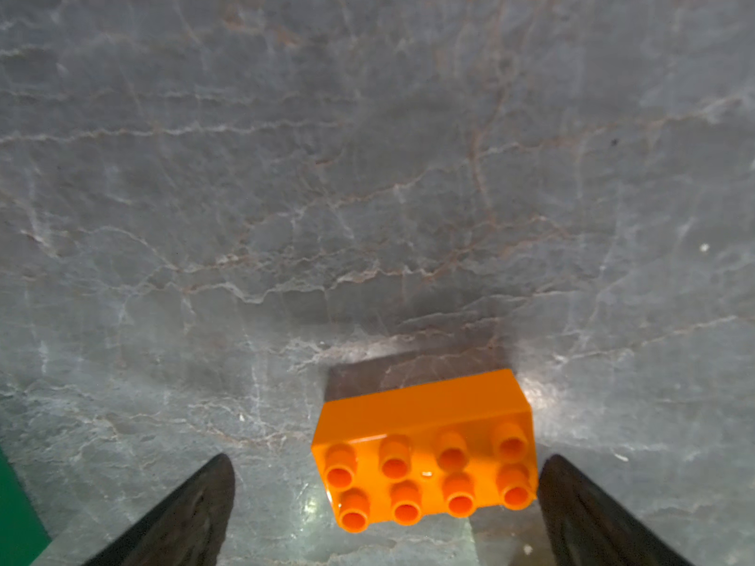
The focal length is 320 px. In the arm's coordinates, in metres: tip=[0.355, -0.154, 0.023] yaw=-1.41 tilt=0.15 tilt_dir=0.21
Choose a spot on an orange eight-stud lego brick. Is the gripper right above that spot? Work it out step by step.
Orange eight-stud lego brick: pixel (424, 451)
Where the gripper would land: (388, 466)
Error right in the picture: about 0.010 m
Error up in the picture: about 0.008 m
Picture right, in the arm's axes = (cos(yaw), sin(yaw)) = (cos(-1.41), sin(-1.41)) = (0.160, -0.987)
Picture up, in the arm's axes = (-sin(yaw), cos(yaw)) = (0.987, 0.160)
Move = error right * picture right + error up * picture up = 0.010 * (0.160, -0.987) + 0.008 * (0.987, 0.160) = (0.009, -0.009) m
Target = tip + move = (0.355, -0.154) + (0.009, -0.009) = (0.364, -0.163) m
Distance to move = sqrt(0.009^2 + (-0.009)^2) = 0.013 m
Lined up (within 0.02 m)? 0.013 < 0.02, so yes
